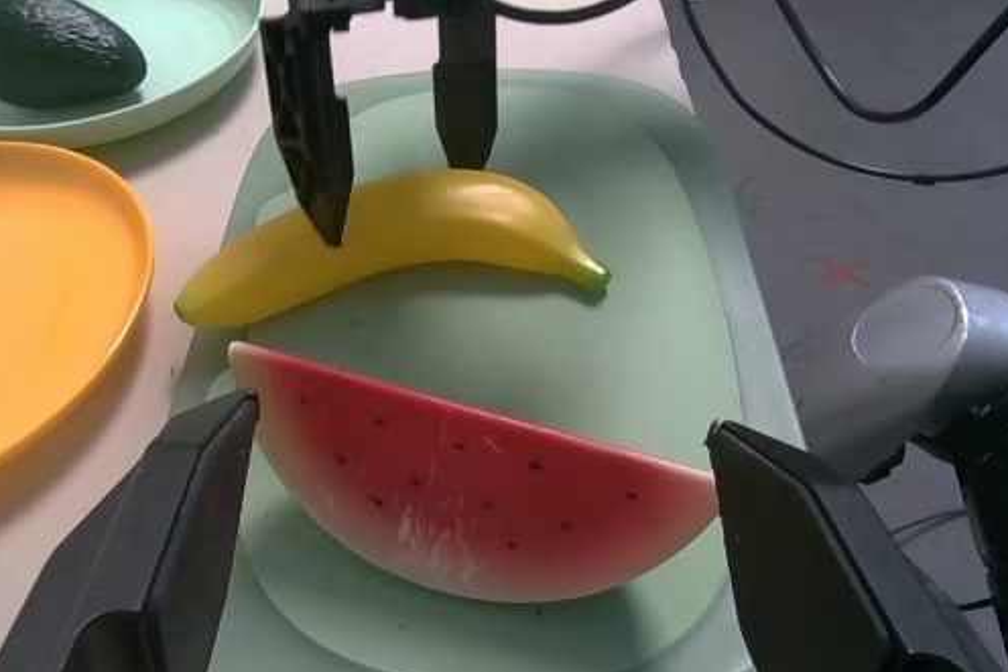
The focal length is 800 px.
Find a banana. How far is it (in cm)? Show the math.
Position in the image: (421, 216)
Edge pixels: (207, 260), (569, 225)
Apparent span = sqrt((569 - 207)^2 + (260 - 225)^2) = 364 px
True span ≈ 12.6 cm
Distance = focal length * true span / apparent span = 800 * 12.6 / 364 = 27.7 cm
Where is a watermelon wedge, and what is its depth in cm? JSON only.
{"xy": [480, 504], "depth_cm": 19.3}
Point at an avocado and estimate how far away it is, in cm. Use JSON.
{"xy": [29, 43], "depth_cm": 36.1}
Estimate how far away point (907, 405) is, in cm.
44.8
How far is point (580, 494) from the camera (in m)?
0.183
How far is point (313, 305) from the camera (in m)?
0.289
